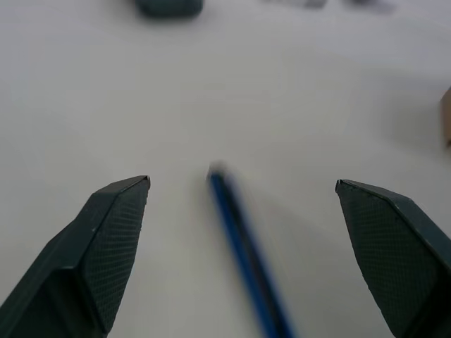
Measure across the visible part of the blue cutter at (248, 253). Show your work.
Physical span ≈ 1.3 cm
Opposite edges: (236, 258), (257, 250)
Apparent span = √((257 − 236)² + (258 − 250)²) = 22 px
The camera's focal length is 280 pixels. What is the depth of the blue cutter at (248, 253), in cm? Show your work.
Distance = focal length × physical span / apparent span = 280 × 1.3 / 22 = 16.5 cm
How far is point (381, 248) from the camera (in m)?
0.075
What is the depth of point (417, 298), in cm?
6.2
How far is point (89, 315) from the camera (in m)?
0.062
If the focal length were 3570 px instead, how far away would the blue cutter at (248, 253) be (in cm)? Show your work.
Distance = focal length × physical span / apparent span = 3570 × 1.3 / 22 = 211.0 cm
